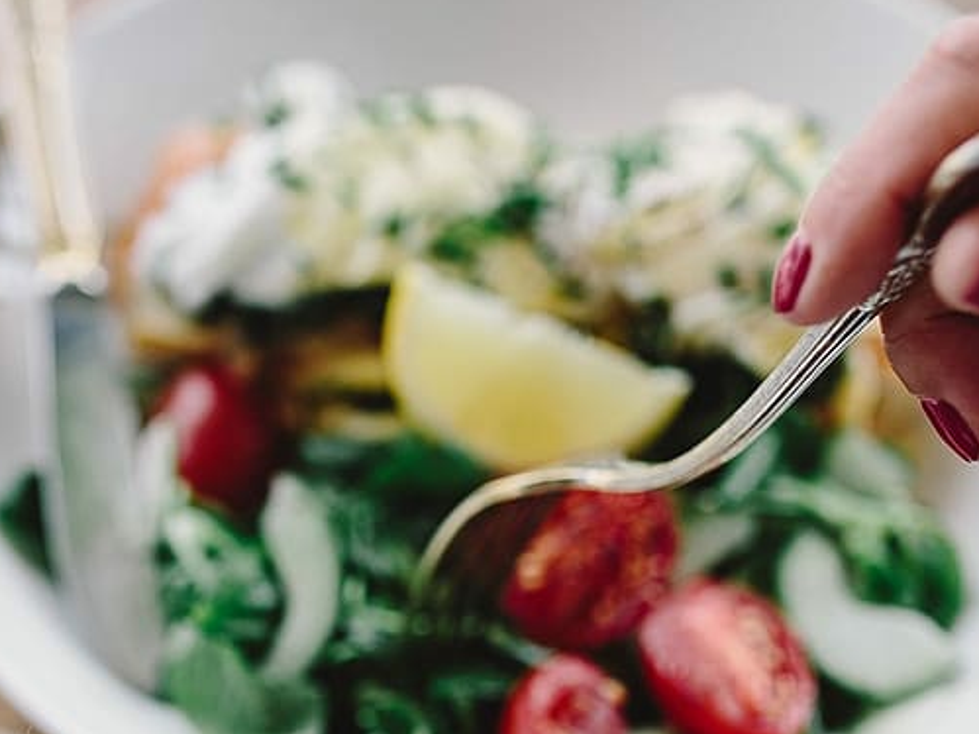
End to end, the lemon wedge spans about 53 mm.
The true width of the lemon wedge is 28 mm.
The distance of the cherry tomato half seen at (726, 670) from the green salad seen at (456, 379) is about 73 mm.
